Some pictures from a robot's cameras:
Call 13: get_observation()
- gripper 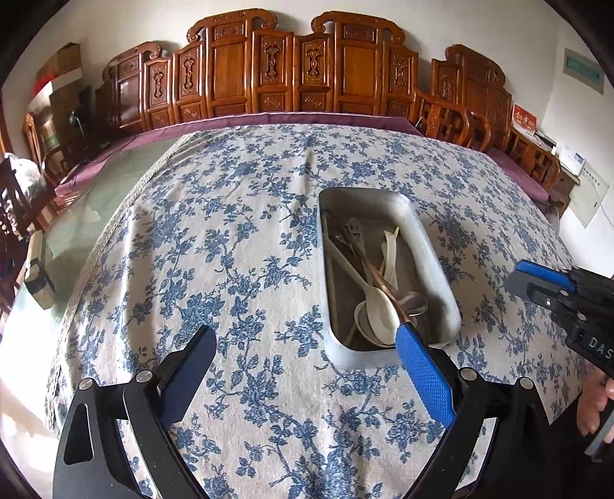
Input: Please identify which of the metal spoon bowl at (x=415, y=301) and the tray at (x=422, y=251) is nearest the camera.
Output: Should be the metal spoon bowl.
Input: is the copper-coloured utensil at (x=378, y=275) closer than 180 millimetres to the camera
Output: No.
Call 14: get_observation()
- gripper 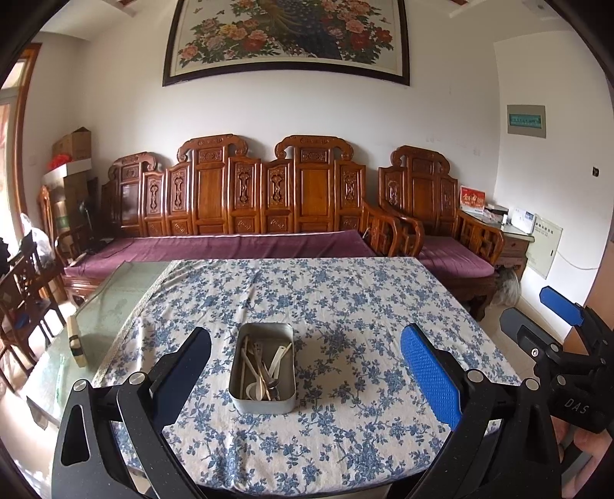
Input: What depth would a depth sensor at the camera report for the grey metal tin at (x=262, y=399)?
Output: Close to 375 millimetres.
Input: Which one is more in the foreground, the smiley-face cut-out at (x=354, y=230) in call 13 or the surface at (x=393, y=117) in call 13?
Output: The smiley-face cut-out at (x=354, y=230) in call 13 is in front.
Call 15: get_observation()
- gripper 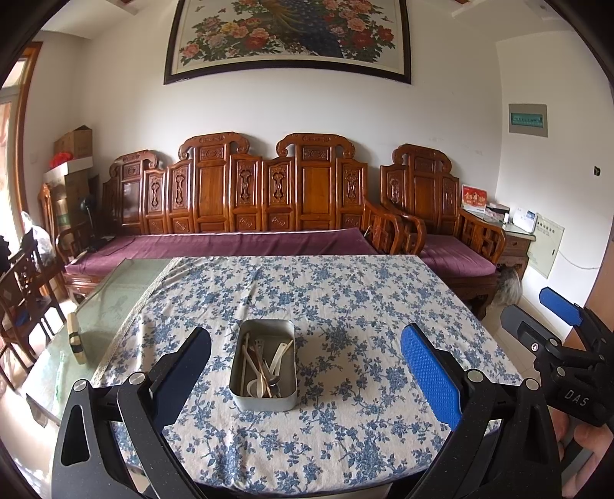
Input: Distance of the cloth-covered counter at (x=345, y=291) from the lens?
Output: Approximately 740 millimetres.
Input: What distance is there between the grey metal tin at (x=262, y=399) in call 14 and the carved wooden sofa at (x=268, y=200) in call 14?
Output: Roughly 1325 millimetres.
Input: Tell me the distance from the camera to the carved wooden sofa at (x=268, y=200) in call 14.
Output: It's about 1512 millimetres away.
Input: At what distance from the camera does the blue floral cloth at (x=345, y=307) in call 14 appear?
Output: Roughly 683 millimetres.
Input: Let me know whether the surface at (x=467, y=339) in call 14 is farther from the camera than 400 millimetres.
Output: Yes.
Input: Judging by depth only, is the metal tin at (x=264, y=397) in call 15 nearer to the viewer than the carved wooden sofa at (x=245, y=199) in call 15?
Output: Yes.
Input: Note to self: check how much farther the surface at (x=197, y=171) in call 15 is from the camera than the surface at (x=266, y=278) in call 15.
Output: 632 millimetres behind.
